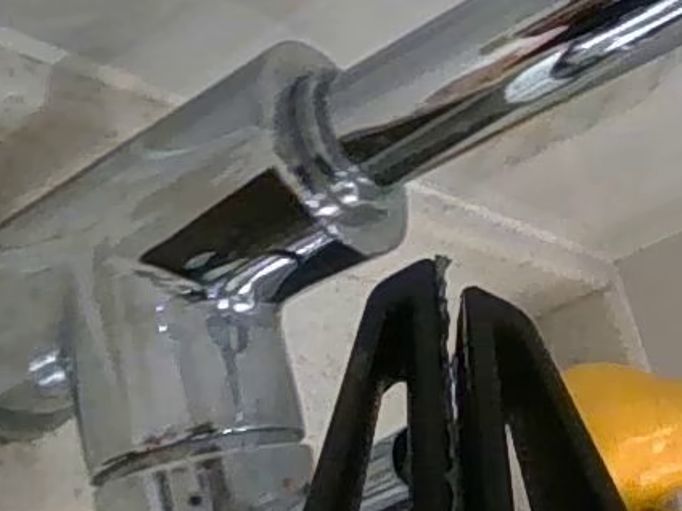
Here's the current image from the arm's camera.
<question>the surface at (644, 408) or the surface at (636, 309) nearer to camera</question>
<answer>The surface at (644, 408).</answer>
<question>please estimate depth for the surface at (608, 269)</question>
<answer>575 millimeters.</answer>
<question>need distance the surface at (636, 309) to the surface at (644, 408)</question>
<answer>91 millimeters.</answer>
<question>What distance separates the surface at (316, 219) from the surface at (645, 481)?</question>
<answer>328 millimeters.</answer>
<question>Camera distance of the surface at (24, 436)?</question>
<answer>260 millimeters.</answer>
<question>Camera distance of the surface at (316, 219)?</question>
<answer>220 millimeters.</answer>
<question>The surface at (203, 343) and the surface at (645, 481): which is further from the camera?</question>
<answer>The surface at (645, 481).</answer>
